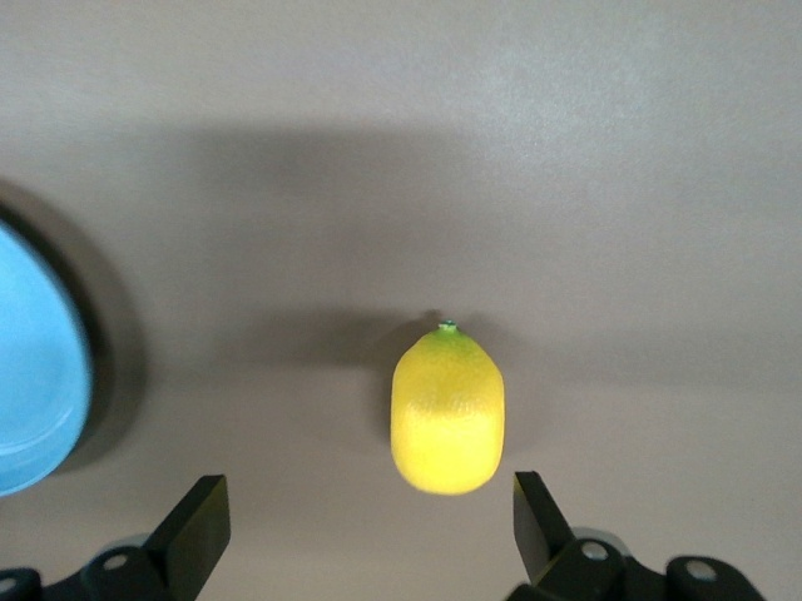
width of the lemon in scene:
0.053 metres
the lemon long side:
0.085 metres
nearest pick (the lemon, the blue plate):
the lemon
